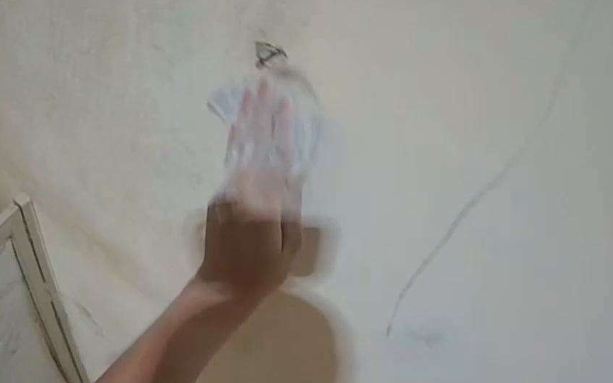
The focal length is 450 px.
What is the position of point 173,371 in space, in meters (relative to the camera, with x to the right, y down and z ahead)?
(-0.110, 0.151, 0.344)

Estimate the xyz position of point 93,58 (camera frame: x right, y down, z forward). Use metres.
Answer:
(-0.227, -0.158, 0.443)

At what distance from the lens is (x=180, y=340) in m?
0.341

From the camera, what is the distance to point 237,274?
1.154 ft

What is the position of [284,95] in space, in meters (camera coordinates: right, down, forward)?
(-0.015, -0.075, 0.342)

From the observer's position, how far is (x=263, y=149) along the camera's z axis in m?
0.348

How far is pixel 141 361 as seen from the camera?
338mm

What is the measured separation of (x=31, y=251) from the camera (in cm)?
76.0

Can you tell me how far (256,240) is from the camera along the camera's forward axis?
34.4 centimetres

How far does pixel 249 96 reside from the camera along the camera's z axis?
0.359 metres

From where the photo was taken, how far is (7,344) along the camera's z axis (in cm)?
75.2

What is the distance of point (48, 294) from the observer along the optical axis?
0.852 metres
